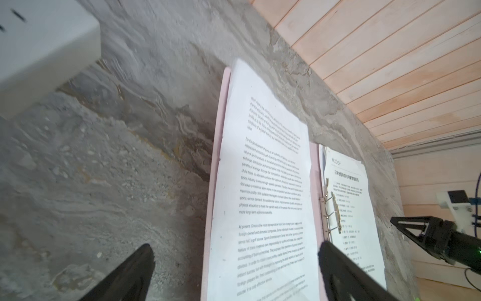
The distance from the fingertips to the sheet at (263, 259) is 4.3 inches.
